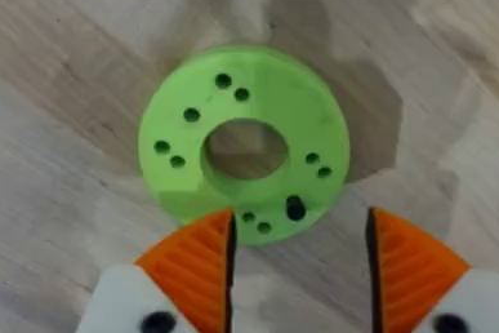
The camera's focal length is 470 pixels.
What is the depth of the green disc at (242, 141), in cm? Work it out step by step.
Actual size ≈ 8.5 cm
Edge pixels: (147, 108), (345, 177)
Size in the image = sqrt((345 - 147)^2 + (177 - 108)^2) = 210 px
Distance = focal length * actual size / size in the image = 470 * 8.5 / 210 = 19.0 cm
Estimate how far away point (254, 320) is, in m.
0.268
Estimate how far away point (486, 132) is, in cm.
21.8
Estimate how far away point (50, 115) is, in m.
0.203
